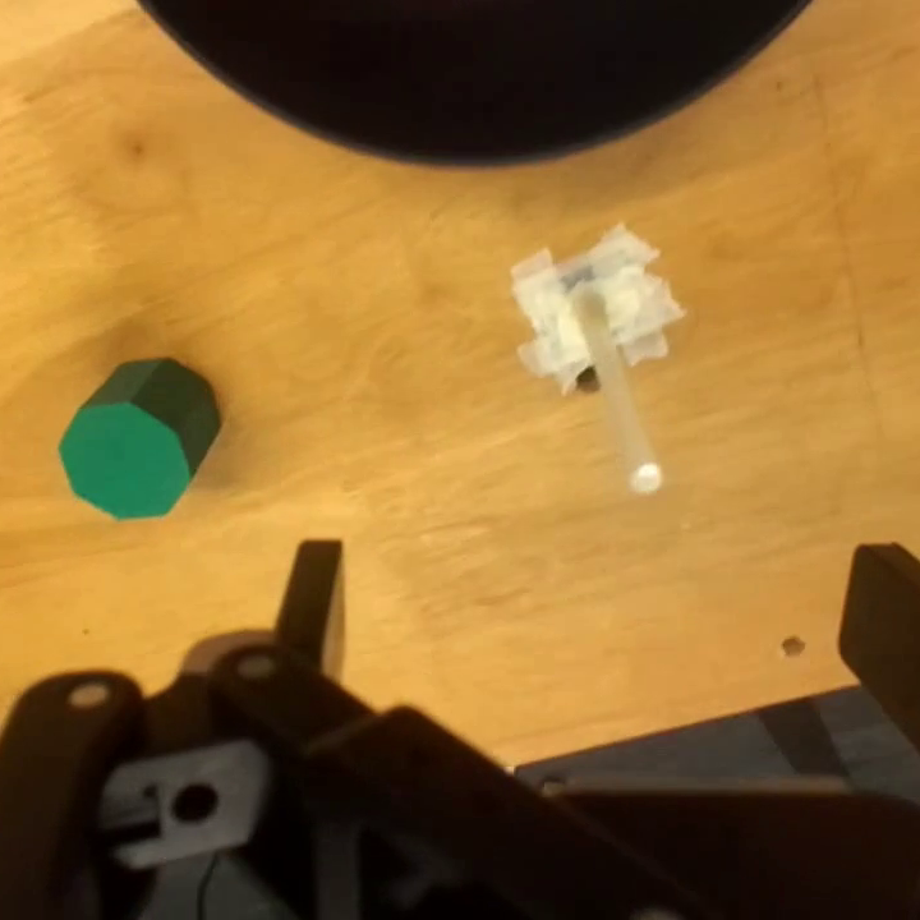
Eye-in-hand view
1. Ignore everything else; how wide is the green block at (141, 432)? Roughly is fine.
The green block at (141, 432) measures 4 centimetres across.
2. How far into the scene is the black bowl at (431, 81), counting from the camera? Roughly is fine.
Looking through the camera, the black bowl at (431, 81) is about 23 centimetres away.
